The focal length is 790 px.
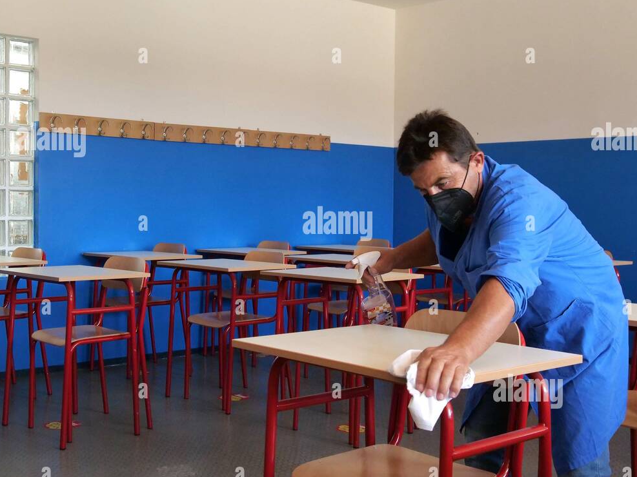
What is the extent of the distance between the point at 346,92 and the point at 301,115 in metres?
0.61

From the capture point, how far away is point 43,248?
528 centimetres

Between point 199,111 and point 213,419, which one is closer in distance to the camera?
point 213,419

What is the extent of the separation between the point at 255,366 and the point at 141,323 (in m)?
1.49

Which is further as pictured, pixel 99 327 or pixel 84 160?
pixel 84 160

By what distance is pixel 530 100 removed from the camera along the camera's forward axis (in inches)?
257

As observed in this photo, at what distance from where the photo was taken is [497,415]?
6.71 feet

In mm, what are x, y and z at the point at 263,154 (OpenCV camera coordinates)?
(-457, -702, 6579)

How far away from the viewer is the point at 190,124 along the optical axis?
6.10 metres

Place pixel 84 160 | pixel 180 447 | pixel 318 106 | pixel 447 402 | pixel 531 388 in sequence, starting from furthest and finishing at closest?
1. pixel 318 106
2. pixel 84 160
3. pixel 180 447
4. pixel 531 388
5. pixel 447 402

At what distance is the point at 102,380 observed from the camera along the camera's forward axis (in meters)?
4.26

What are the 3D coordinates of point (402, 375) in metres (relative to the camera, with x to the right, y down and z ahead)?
(0.17, 0.28, 1.57)

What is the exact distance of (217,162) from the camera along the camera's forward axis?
6277mm

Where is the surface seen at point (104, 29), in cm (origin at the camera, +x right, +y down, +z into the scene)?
(-151, -147, 560)

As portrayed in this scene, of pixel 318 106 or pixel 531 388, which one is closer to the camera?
pixel 531 388

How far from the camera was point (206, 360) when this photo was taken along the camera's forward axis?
5.80m

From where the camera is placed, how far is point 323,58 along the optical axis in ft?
23.0

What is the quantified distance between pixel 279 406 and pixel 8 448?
2.17 metres

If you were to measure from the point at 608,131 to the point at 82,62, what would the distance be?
3.93m

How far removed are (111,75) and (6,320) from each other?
2.01 metres

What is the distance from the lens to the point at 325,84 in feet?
23.1

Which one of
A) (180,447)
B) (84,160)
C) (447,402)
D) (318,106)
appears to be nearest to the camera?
(447,402)

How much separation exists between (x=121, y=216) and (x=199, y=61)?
1.40 metres
